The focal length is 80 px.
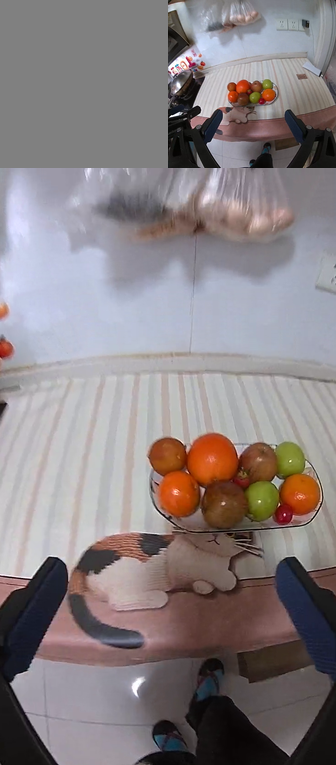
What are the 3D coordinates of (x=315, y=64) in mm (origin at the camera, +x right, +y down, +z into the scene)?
(530, -172, 498)

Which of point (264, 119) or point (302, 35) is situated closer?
point (264, 119)

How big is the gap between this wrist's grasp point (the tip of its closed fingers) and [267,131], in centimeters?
24.7

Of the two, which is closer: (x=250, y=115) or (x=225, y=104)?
(x=250, y=115)

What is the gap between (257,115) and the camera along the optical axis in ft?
1.187

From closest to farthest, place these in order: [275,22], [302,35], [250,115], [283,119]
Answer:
[283,119], [250,115], [275,22], [302,35]

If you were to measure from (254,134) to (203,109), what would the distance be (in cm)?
37.8

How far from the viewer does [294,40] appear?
49.6 cm

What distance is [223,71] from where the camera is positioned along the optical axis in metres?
0.673

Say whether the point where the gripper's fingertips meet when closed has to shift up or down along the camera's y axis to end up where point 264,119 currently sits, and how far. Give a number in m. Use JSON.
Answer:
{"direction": "down", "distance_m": 0.122}

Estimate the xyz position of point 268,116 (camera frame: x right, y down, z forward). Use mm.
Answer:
(78, 153, 345)

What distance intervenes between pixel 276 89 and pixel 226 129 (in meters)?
0.331

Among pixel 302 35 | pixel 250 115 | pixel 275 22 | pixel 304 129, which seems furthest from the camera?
pixel 302 35

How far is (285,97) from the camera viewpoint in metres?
0.391

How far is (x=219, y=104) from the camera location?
0.450m

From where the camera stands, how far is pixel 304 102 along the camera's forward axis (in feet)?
1.122

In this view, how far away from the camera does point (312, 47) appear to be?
1.592 ft

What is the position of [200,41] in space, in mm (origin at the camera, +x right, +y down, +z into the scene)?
(-426, -356, 495)

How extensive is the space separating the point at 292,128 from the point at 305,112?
12.38 inches

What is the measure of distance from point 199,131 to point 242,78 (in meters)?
0.503

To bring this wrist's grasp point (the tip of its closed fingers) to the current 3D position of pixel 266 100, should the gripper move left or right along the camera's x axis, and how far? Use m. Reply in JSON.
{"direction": "right", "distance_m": 0.067}

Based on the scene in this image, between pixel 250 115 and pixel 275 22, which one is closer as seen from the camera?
pixel 250 115

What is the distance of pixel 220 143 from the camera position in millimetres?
904

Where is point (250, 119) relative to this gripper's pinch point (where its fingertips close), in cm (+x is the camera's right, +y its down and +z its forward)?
(-1.1, 12.6, 22.8)

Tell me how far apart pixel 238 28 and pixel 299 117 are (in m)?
0.645

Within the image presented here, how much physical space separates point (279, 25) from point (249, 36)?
231 mm

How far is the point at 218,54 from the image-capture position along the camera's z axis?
0.612 metres
